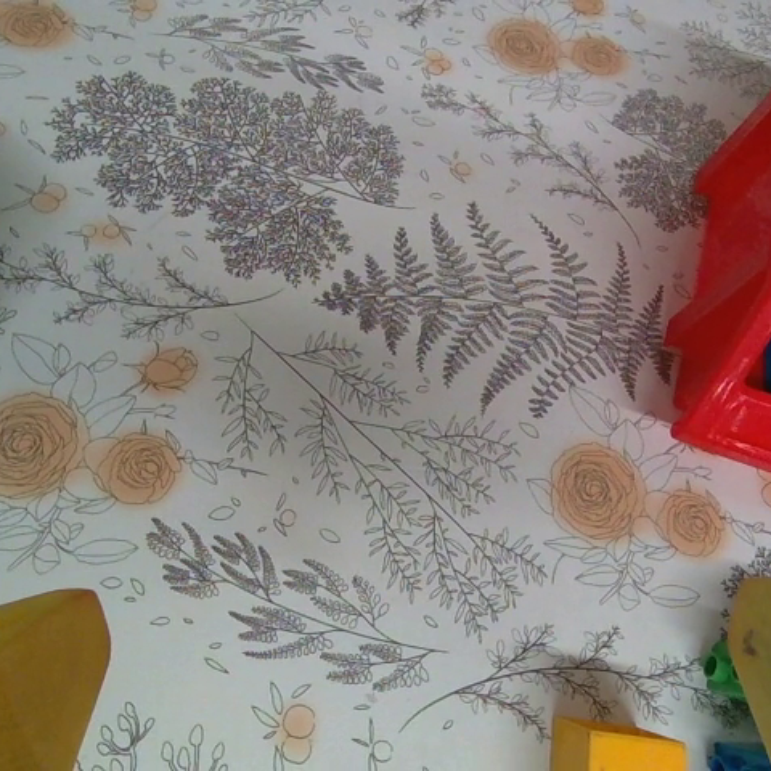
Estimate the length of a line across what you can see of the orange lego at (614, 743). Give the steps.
Real span ≈ 4.2 cm
Opposite edges: (551, 743), (683, 743)
Apparent span = 683 - 551 = 132 px
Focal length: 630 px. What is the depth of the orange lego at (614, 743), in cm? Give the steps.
Distance from the camera = focal length · real span / apparent span = 630 · 4.2 / 132 = 20.0 cm
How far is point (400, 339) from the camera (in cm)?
26.2
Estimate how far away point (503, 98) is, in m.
0.32
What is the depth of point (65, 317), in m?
0.24
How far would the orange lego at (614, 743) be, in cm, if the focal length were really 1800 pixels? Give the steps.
Distance from the camera = focal length · real span / apparent span = 1800 · 4.2 / 132 = 57.3 cm
